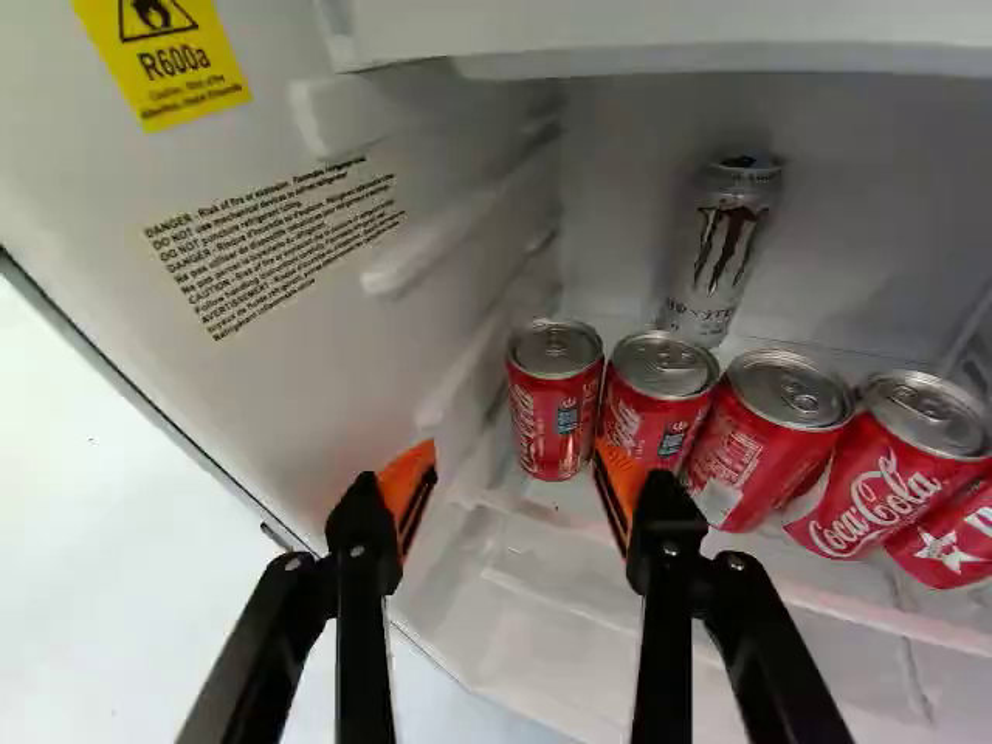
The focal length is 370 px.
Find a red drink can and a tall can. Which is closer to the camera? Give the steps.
Red drink can: at (662, 378), depth ~ 19.0 cm
Tall can: at (738, 186), depth ~ 25.4 cm
Compare the depths: 19.0 < 25.4
Closer: red drink can
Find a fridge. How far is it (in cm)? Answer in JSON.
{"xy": [298, 256], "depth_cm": 11.8}
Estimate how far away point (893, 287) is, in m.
0.312
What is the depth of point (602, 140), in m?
0.321
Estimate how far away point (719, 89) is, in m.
0.274
